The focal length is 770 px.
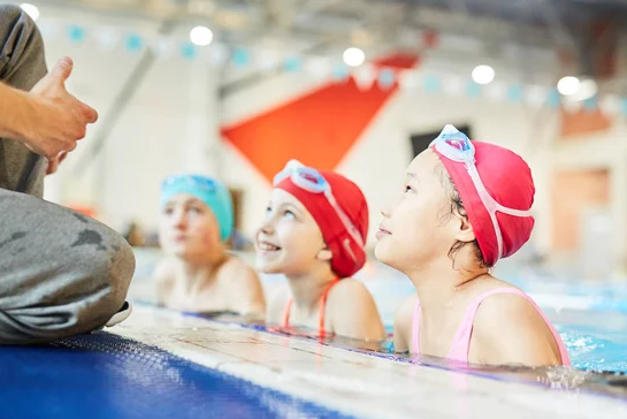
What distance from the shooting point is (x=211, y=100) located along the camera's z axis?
15.8 m

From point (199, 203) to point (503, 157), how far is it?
2.41 m

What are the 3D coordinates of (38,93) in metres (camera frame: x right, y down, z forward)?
(-0.66, -0.28, 1.82)

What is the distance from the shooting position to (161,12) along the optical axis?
12.0 meters

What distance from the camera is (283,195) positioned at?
11.3 feet

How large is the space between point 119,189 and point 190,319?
1318cm

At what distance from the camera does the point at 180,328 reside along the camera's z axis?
2410mm

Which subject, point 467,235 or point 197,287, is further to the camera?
point 197,287

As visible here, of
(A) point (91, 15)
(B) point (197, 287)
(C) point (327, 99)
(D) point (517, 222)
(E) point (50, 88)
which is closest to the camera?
(E) point (50, 88)

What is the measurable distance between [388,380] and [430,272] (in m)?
0.93

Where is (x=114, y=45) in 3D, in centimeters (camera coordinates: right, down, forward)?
(-396, -326, 1517)

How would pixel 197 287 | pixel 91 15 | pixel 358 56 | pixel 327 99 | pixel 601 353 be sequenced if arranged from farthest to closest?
pixel 327 99
pixel 91 15
pixel 358 56
pixel 197 287
pixel 601 353

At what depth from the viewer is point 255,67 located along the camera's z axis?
16.0 meters

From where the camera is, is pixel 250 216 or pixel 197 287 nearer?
pixel 197 287

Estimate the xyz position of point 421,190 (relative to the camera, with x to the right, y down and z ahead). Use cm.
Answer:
(33, -6, 232)

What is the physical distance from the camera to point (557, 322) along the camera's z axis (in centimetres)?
431

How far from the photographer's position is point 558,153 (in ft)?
57.6

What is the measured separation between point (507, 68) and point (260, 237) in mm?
13488

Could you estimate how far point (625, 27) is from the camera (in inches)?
623

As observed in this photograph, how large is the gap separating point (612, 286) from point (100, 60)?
11069 mm

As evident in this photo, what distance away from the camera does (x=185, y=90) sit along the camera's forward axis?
16.1 m

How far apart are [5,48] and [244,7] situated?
11.8 metres
